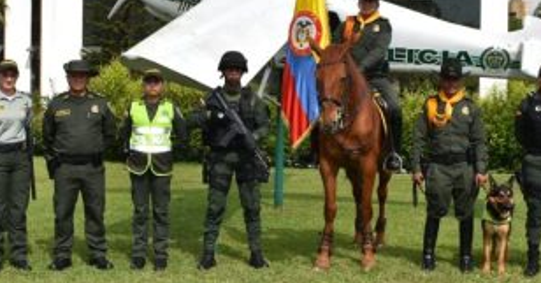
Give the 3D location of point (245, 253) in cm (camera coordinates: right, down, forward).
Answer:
(-25, 109, 800)

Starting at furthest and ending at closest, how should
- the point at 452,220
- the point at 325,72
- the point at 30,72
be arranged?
the point at 30,72 → the point at 452,220 → the point at 325,72

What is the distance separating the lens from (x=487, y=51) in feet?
42.4

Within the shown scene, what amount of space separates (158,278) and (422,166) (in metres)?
2.73

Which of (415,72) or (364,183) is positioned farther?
(415,72)

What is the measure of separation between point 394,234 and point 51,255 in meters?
3.81

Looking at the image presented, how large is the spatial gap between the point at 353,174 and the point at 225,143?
1193 millimetres

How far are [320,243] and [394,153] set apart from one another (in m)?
1.13

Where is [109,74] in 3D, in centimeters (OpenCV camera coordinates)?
(-369, -153, 1875)

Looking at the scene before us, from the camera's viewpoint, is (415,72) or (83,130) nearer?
(83,130)

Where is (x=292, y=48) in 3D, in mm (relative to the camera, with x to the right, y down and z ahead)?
(219, -928, 8131)

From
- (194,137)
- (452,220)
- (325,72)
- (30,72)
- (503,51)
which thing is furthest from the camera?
(30,72)

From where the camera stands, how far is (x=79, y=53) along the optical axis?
3308 cm

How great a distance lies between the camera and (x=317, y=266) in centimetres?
726

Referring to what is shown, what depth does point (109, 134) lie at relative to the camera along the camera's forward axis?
7095 mm

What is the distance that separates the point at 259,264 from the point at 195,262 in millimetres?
620

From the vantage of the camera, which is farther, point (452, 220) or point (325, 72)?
point (452, 220)

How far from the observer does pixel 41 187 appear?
45.2 feet

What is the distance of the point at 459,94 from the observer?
7.12 m

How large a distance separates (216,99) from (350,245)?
95.9 inches

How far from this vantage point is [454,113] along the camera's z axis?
703cm

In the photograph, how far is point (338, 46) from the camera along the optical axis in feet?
22.9

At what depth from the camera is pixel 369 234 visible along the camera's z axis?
24.0ft
